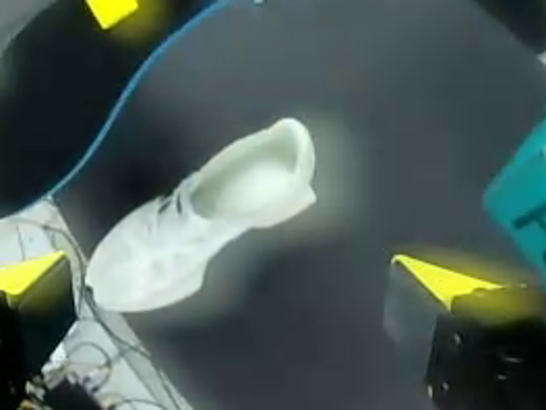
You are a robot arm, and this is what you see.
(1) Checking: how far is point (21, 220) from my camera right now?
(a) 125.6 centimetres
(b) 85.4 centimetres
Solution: (a) 125.6 centimetres
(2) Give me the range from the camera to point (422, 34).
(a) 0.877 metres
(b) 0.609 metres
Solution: (b) 0.609 metres
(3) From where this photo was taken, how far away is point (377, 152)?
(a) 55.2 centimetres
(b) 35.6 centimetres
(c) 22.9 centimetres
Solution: (a) 55.2 centimetres
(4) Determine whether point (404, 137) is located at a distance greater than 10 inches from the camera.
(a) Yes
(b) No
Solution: (a) Yes
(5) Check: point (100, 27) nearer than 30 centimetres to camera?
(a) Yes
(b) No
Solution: (a) Yes
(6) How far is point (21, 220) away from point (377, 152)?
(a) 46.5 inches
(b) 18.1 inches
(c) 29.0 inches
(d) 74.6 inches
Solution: (a) 46.5 inches
